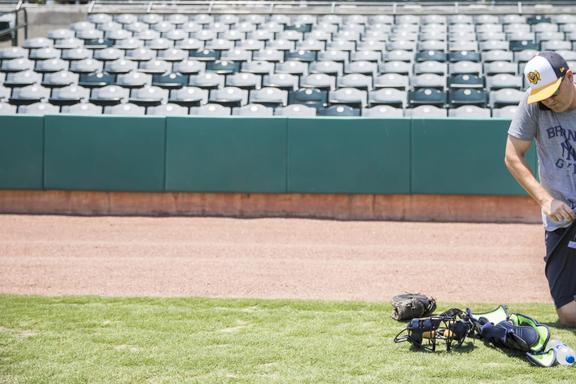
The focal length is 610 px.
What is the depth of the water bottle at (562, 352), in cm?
319.9
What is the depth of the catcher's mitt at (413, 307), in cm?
418.0
